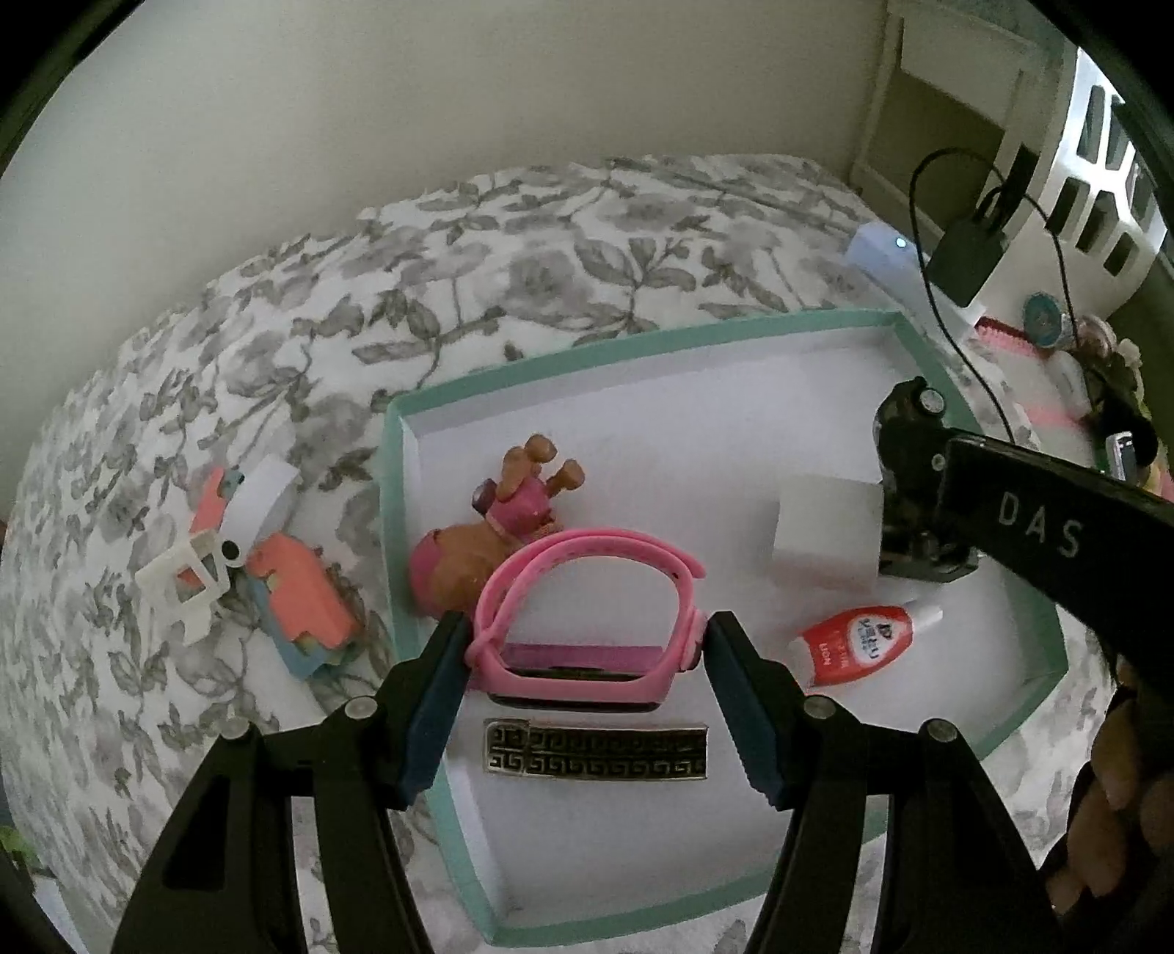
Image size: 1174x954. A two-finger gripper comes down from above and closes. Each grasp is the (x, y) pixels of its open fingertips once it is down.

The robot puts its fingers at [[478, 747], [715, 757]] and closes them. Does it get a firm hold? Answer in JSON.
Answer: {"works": true}

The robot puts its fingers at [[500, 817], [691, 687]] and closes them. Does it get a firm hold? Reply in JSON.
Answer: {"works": false, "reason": "blocked"}

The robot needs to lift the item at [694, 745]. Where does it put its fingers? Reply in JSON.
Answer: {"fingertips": [[478, 746], [715, 743]]}

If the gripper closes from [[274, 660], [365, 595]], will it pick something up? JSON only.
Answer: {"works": true}

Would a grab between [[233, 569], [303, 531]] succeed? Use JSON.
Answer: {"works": true}

